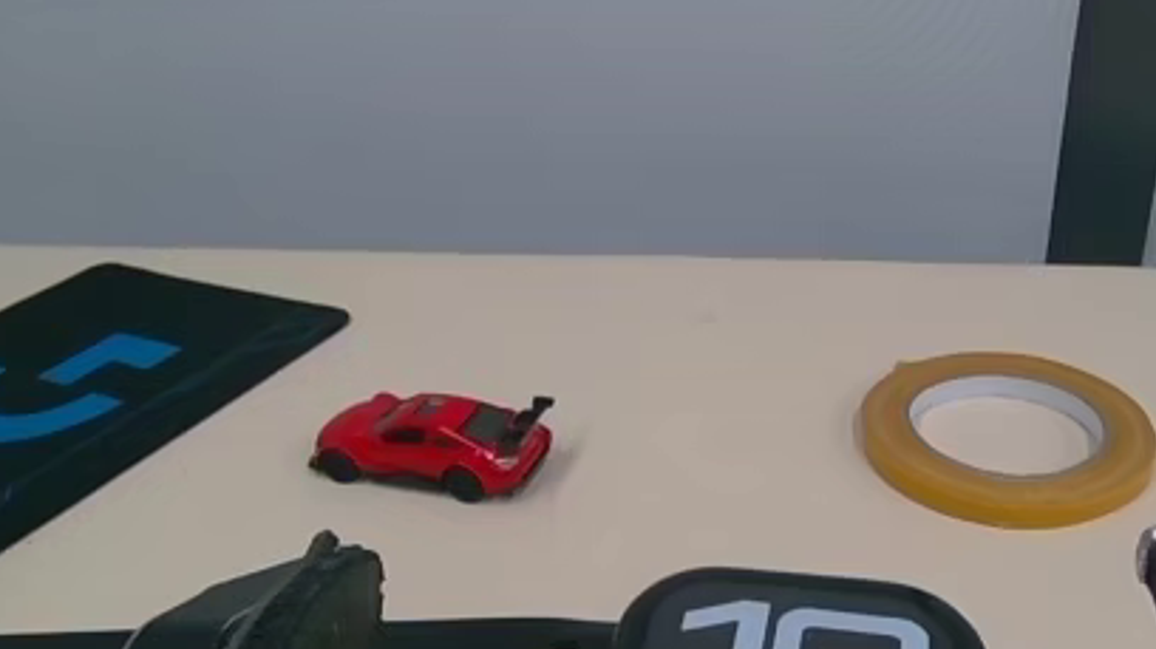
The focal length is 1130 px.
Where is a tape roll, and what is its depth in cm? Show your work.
Pixel: (1089, 488)
Opposite edges: (862, 439), (1154, 439)
Span in the image = 1154 - 862 = 292 px
Actual span ~ 11.3 cm
Distance = focal length * actual span / span in the image = 1130 * 11.3 / 292 = 43.7 cm
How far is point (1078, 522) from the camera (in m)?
0.418
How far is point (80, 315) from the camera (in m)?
0.636
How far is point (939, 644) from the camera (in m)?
0.111
